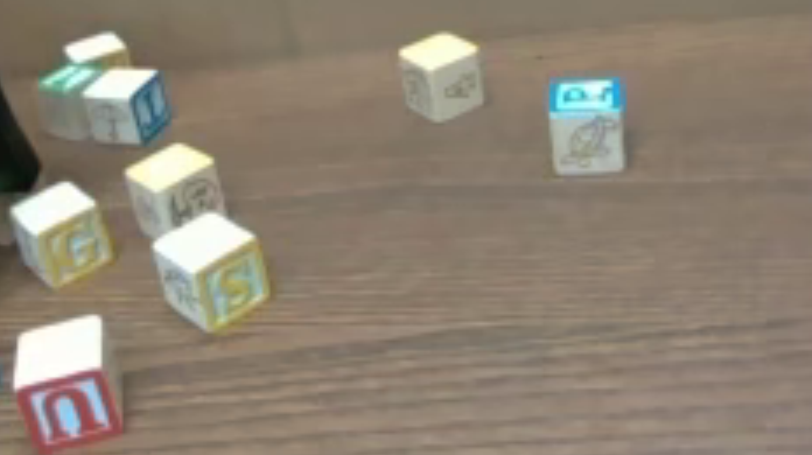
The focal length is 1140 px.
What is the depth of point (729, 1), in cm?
60.0
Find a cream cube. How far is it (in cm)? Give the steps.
Position in the image: (204, 253)
Endpoints: (189, 226), (236, 320)
Span in pixels = √((236 − 189)² + (320 − 226)²) = 105 px
Physical span ≈ 4.0 cm
Depth = focal length × physical span / span in pixels = 1140 × 4.0 / 105 = 43.4 cm
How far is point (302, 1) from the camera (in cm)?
64.9
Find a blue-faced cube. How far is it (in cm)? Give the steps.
Position in the image: (586, 99)
Endpoints: (588, 78), (588, 173)
Span in pixels = 173 − 78 = 95 px
Physical span ≈ 4.0 cm
Depth = focal length × physical span / span in pixels = 1140 × 4.0 / 95 = 48.0 cm
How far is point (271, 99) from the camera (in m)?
0.61
